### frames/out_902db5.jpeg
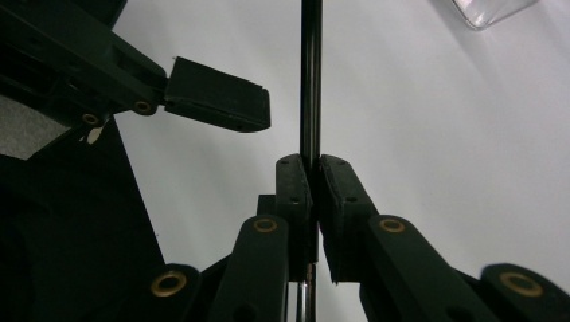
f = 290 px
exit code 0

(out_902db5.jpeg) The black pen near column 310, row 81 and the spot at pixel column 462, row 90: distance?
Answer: About 19.2 cm
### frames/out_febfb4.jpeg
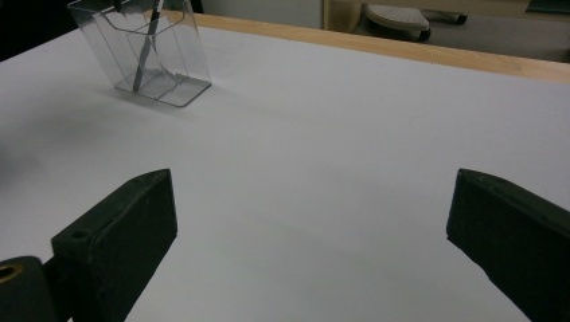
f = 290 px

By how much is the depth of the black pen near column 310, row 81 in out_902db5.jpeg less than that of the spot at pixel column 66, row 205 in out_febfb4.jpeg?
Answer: 16.2 cm
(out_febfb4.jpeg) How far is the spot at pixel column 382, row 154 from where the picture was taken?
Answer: About 26.3 cm
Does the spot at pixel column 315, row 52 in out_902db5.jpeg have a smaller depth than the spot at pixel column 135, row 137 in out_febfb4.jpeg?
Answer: Yes
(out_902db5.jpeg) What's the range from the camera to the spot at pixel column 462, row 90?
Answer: About 22.3 cm
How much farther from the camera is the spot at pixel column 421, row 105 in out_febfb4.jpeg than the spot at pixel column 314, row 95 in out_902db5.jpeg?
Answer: 22.2 cm
